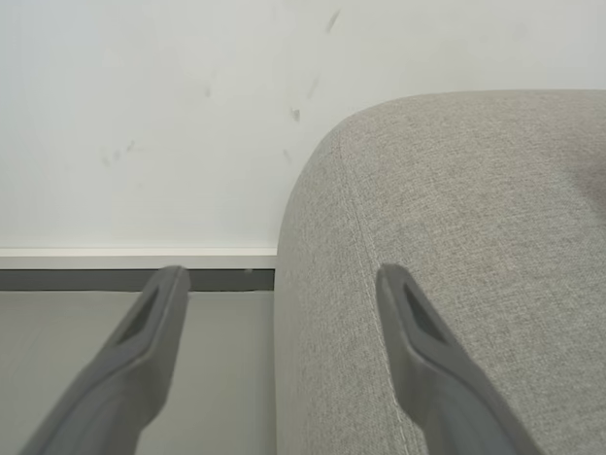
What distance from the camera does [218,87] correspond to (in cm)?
47.1

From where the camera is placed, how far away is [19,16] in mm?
431

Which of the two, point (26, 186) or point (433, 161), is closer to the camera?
point (433, 161)

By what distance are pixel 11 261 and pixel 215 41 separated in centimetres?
37.3

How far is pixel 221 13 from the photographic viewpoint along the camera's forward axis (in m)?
0.435

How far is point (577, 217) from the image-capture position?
0.196 m

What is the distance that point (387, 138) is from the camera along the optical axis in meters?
0.285

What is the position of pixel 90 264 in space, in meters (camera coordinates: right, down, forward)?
(-0.265, 0.047, 0.576)

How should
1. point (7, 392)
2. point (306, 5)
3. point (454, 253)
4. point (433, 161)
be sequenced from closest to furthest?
point (454, 253) → point (433, 161) → point (306, 5) → point (7, 392)

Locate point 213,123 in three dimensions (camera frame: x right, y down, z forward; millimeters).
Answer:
(-93, -106, 492)

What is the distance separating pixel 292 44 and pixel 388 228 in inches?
11.43

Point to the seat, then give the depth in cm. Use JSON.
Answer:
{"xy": [502, 268], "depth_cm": 18.1}

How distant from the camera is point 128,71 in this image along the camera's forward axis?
461 mm

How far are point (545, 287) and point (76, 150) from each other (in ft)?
1.584

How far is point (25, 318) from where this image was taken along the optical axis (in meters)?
0.583

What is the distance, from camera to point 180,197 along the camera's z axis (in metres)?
0.538

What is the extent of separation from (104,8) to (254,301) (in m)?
0.369

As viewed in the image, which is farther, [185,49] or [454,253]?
[185,49]
